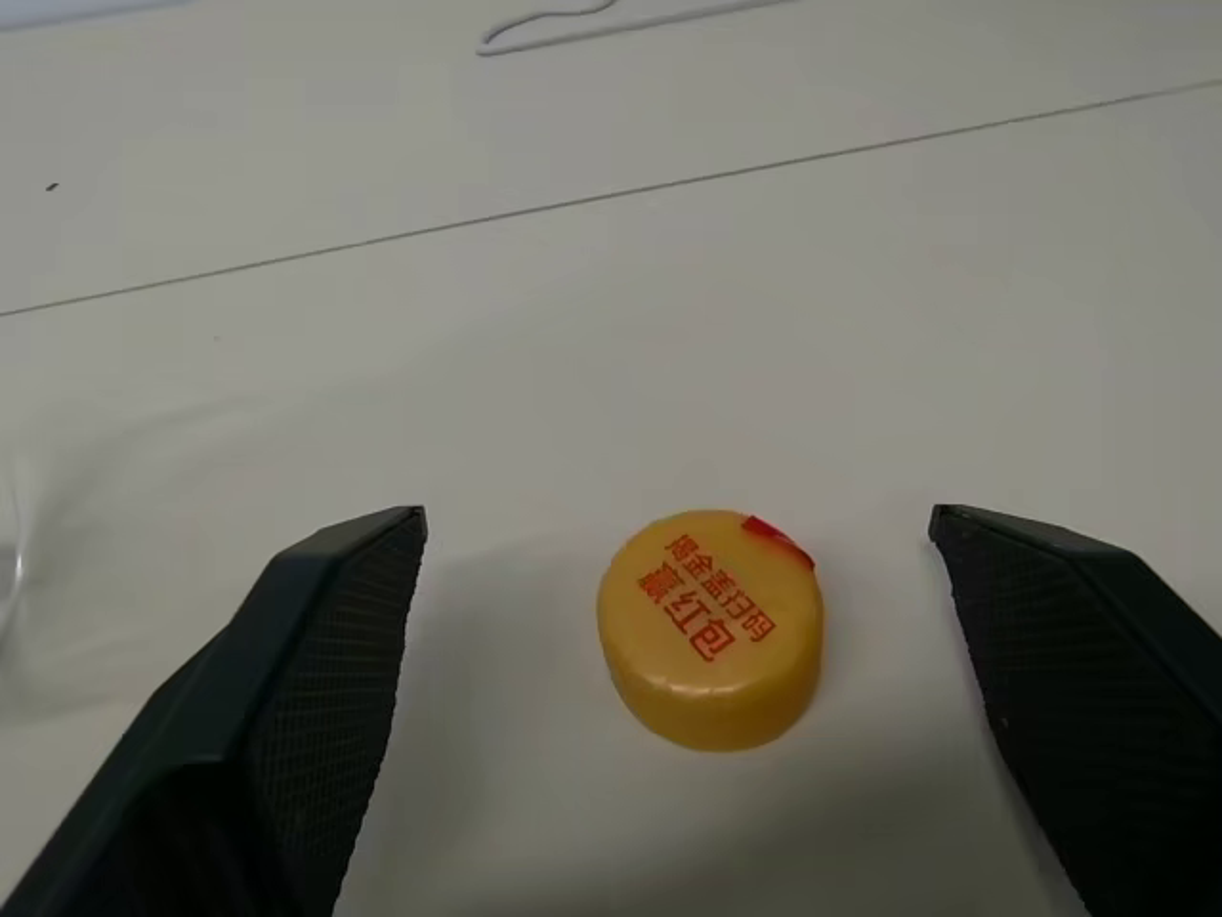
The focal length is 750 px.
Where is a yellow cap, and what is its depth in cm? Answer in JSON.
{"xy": [711, 602], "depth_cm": 9.8}
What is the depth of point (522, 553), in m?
0.117
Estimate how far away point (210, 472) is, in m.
0.144
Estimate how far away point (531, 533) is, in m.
0.120
